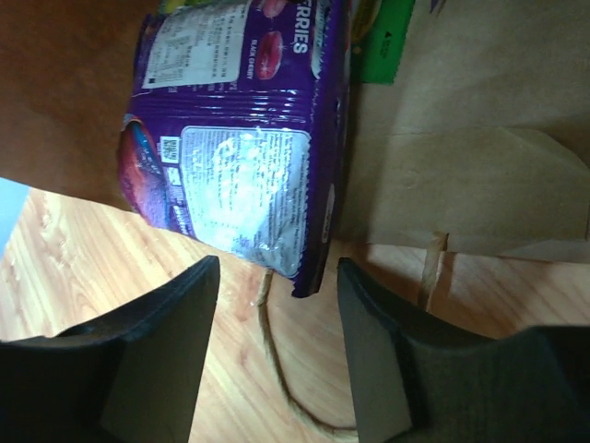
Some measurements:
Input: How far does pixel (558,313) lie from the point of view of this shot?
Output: ~10.9 cm.
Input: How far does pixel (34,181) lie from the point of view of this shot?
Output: ~18.5 cm.
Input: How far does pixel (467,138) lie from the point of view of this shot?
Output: ~12.9 cm.
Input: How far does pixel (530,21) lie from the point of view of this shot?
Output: ~12.4 cm.
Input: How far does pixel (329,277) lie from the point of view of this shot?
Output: ~15.8 cm.
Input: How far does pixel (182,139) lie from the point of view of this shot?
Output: ~16.0 cm.
